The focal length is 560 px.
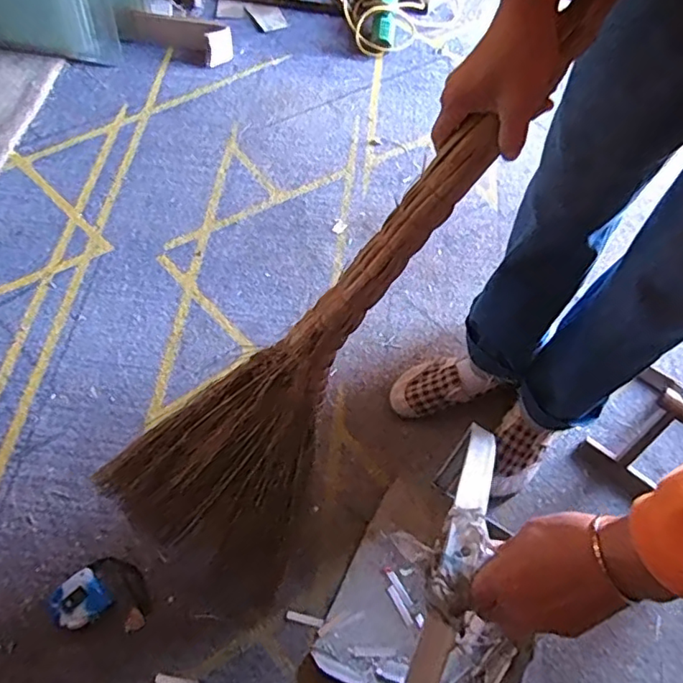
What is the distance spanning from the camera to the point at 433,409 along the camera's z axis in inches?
37.38

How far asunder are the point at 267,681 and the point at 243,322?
576 mm

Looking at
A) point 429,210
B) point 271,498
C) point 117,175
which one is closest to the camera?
point 429,210

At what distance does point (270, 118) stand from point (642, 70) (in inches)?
38.00

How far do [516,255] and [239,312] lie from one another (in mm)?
556

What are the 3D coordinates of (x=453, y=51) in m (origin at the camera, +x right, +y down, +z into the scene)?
(0.302, -0.782, 1.461)

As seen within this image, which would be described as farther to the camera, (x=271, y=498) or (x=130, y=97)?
(x=130, y=97)

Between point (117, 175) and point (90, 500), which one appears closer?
point (90, 500)

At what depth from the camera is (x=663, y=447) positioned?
978mm

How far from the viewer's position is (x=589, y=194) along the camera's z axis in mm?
601

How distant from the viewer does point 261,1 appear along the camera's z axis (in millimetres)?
1496

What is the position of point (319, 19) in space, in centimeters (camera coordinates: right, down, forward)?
(-5.9, -86.1, 145.1)

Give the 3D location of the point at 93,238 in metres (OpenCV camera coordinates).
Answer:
(-0.503, -0.209, 1.131)

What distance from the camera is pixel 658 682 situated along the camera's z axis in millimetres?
836

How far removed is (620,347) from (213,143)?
0.974m

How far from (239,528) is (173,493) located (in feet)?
0.317

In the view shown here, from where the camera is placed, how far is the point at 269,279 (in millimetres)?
1112

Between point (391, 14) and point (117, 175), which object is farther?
point (391, 14)

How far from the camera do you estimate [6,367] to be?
0.999 m

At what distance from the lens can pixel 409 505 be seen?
0.904 metres

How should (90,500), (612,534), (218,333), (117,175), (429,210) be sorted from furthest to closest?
(117,175) → (218,333) → (90,500) → (429,210) → (612,534)

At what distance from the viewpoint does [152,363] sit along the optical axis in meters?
1.016

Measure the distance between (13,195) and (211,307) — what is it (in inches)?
20.03
